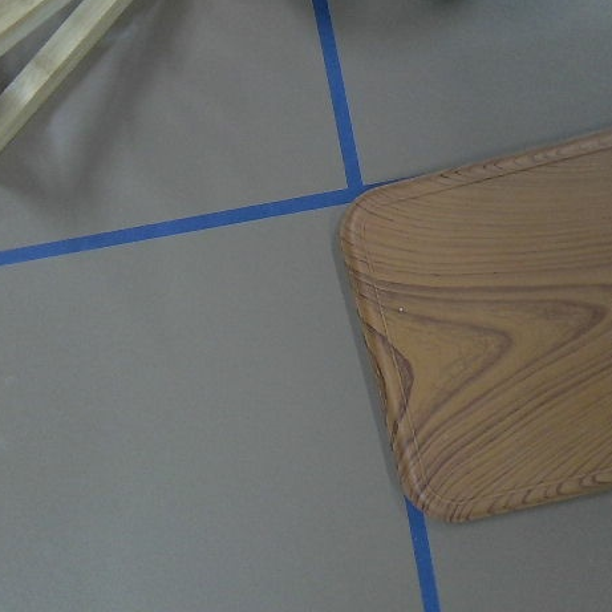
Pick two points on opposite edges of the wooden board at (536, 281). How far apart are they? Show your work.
Physical size ~ 21.3 cm
Edges: (507, 158), (588, 492)
Apparent size = sqrt((588 - 507)**2 + (492 - 158)**2) = 344 px
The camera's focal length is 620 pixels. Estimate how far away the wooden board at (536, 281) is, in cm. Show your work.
Distance from the camera = focal length * physical size / apparent size = 620 * 21.3 / 344 = 38.4 cm
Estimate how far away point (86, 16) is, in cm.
41.9
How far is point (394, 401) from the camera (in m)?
0.39
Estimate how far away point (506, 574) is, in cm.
38.4
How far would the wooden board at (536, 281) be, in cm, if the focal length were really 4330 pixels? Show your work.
Distance from the camera = focal length * physical size / apparent size = 4330 * 21.3 / 344 = 268.1 cm
